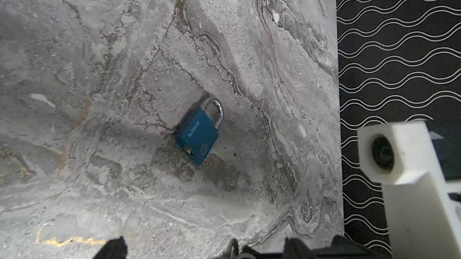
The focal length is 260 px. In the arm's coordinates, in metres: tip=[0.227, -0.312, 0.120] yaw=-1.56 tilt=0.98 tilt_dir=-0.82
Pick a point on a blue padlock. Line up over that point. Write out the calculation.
Blue padlock: pixel (198, 136)
Where the gripper would land: (75, 205)
Error right in the picture ≈ 0.097 m
Error up in the picture ≈ 0.042 m
Picture right, in the arm's axes = (cos(yaw), sin(yaw)) = (cos(-1.56), sin(-1.56)) = (0.011, -1.000)
Picture up, in the arm's axes = (-sin(yaw), cos(yaw)) = (1.000, 0.011)
Move = error right · picture right + error up · picture up = 0.097 · (0.011, -1.000) + 0.042 · (1.000, 0.011) = (0.043, -0.097) m
Goal = tip + move = (0.227, -0.312) + (0.043, -0.097) = (0.270, -0.409) m
Length of the move = √(0.043² + (-0.097)²) = 0.106 m
Lined up to begin with (within 0.02 m)? 0.106 ≥ 0.02, so no
